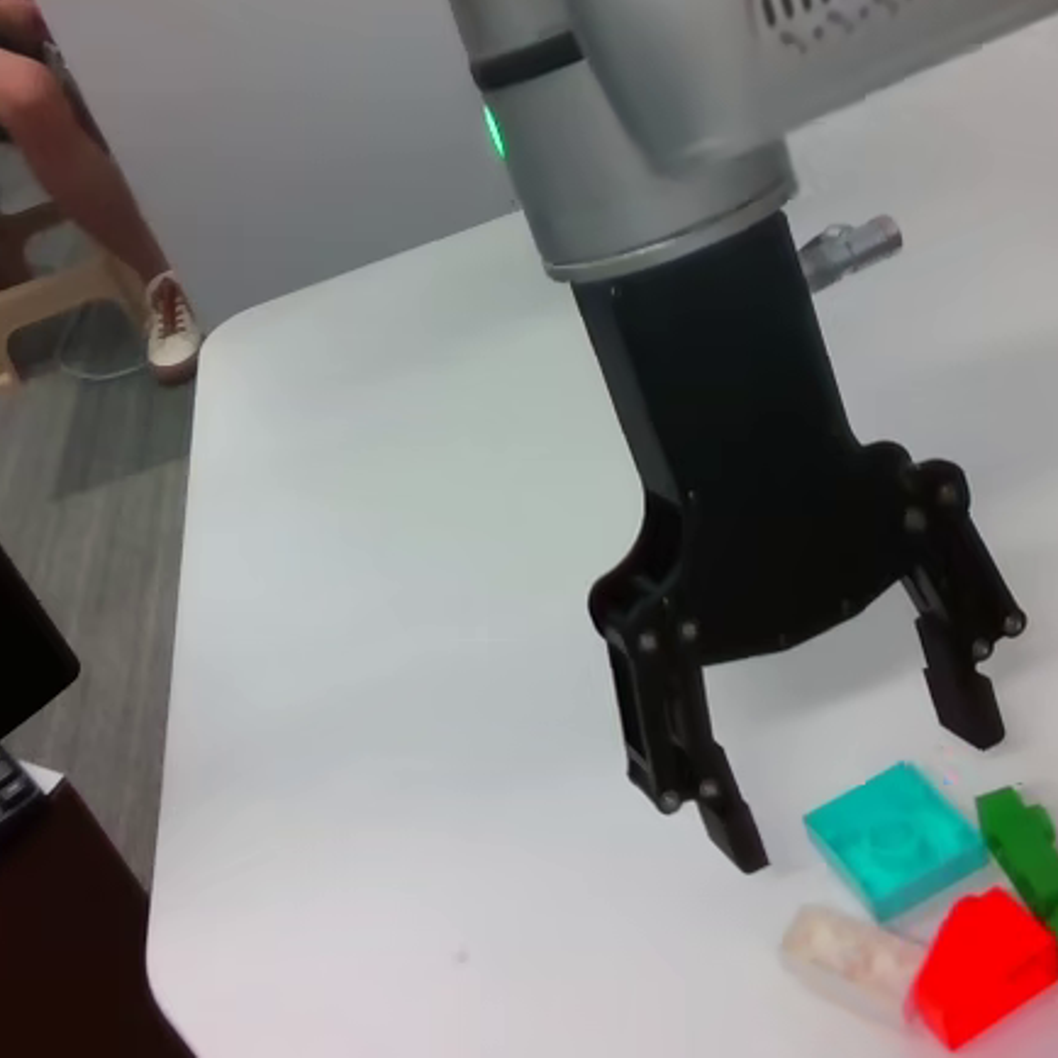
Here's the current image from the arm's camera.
What distance is the red block near (998,959) from the camera at?
[A] 585 millimetres [B] 328 millimetres
B

What's the overall length of the red block near (998,959)?
[A] 50 millimetres [B] 33 millimetres [C] 15 millimetres [D] 22 millimetres
B

How far off is the green block near (1051,881) from whoever took this picture?
[A] 172 millimetres [B] 339 millimetres
B

